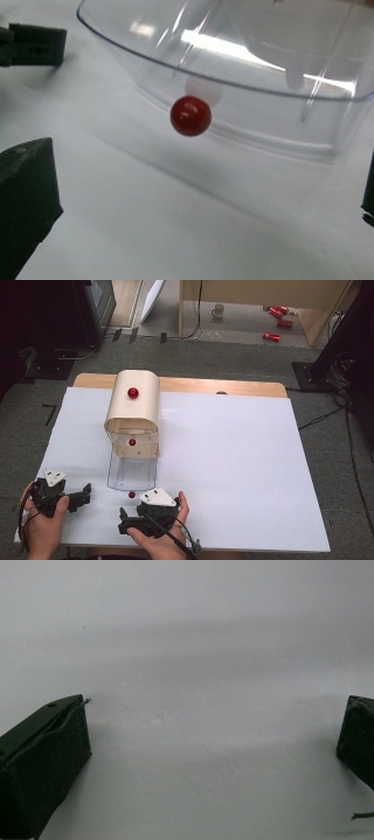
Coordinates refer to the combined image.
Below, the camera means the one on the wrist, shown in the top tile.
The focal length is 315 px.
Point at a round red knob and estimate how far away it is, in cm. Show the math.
Pixel: (189, 114)
Edge pixels: (191, 95), (191, 136)
Size in the image = 136 - 95 = 41 px
Actual size ~ 1.7 cm
Depth = focal length * actual size / size in the image = 315 * 1.7 / 41 = 13.1 cm
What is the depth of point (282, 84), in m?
0.170
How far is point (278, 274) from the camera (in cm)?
12.4
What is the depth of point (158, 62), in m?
0.192
